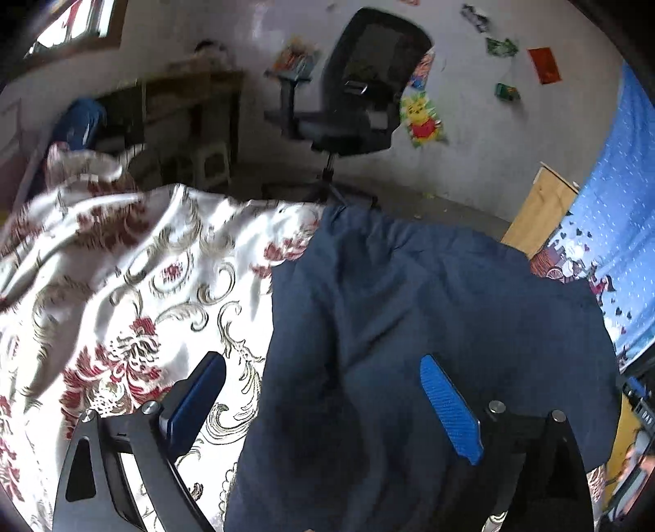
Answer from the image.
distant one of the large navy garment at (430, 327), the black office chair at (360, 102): black office chair
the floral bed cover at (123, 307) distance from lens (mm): 256
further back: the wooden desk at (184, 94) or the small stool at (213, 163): small stool
